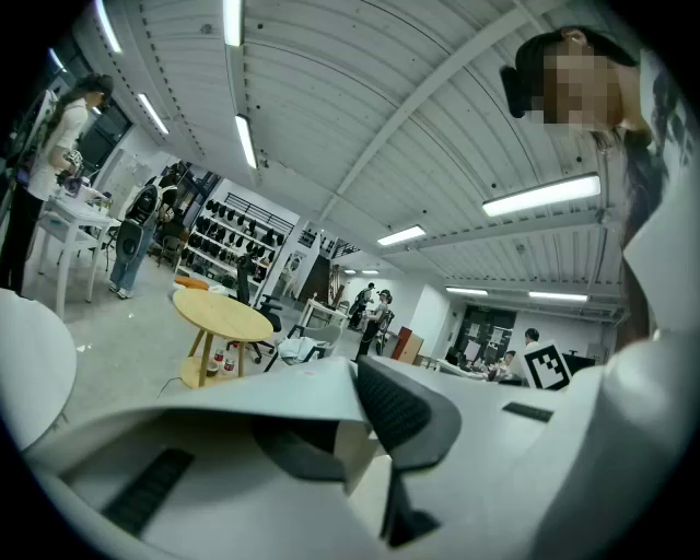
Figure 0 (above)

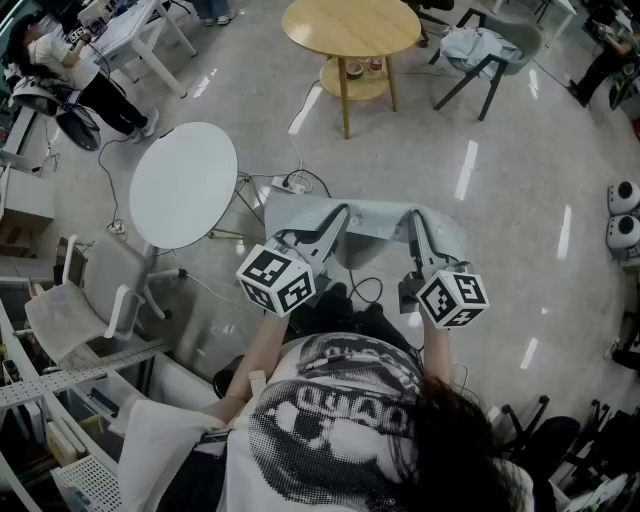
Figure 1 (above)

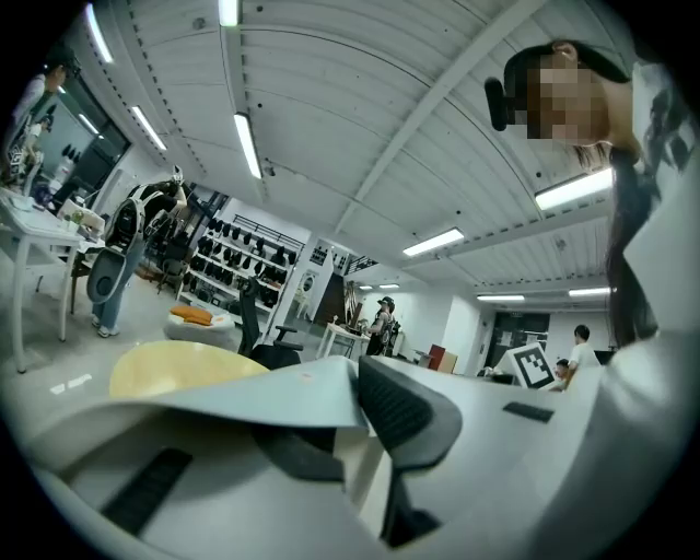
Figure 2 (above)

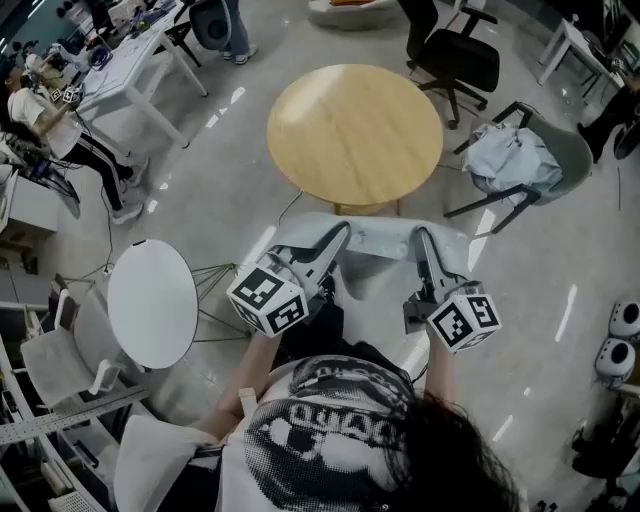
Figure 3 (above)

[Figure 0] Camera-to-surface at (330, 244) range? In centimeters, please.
669 centimeters.
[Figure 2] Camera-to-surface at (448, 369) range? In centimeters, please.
346 centimeters.
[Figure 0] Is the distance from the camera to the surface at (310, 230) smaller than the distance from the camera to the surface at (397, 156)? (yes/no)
No.
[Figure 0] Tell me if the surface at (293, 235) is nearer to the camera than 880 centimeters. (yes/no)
Yes.
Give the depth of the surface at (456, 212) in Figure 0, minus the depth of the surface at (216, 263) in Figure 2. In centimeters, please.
-51 centimeters.
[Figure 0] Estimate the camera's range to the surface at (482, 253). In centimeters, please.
269 centimeters.
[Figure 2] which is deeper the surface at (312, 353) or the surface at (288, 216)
The surface at (288, 216).
